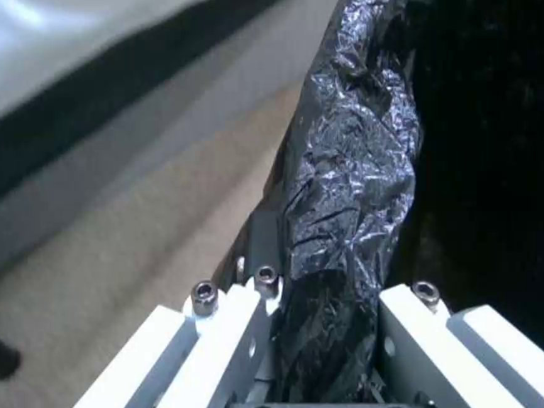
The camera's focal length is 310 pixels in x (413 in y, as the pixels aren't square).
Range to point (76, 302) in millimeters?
The camera sees point (76, 302) at a depth of 411 millimetres.

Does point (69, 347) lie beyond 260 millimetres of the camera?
Yes

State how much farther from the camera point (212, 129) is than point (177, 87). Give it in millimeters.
Subtracting the depth of point (177, 87) from that of point (212, 129) gives 102 millimetres.

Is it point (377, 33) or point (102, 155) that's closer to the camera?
Between point (377, 33) and point (102, 155), the one closer to the camera is point (377, 33).

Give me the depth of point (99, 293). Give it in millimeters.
Point (99, 293) lies at roughly 420 millimetres from the camera.

